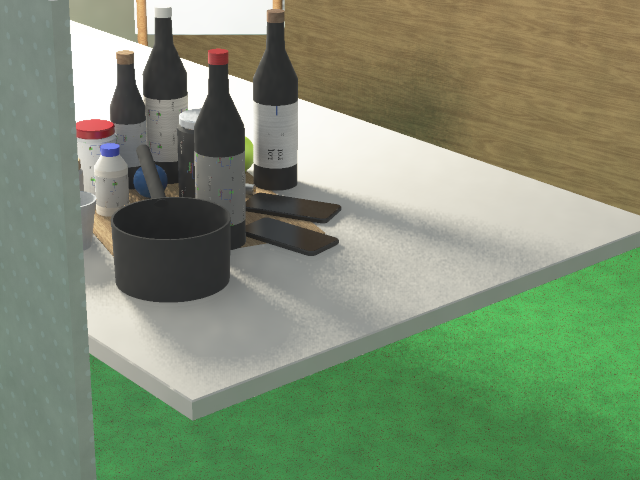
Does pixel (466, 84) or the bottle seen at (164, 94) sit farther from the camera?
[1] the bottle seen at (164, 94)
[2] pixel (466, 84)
[2] pixel (466, 84)

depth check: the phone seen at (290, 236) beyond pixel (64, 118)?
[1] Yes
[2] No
[1] Yes

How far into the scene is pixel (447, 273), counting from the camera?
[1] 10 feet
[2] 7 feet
[2] 7 feet

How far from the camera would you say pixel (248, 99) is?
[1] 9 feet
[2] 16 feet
[1] 9 feet

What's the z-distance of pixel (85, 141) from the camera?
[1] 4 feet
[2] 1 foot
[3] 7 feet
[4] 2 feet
[3] 7 feet

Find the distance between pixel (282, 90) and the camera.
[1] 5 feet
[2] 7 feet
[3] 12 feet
[2] 7 feet

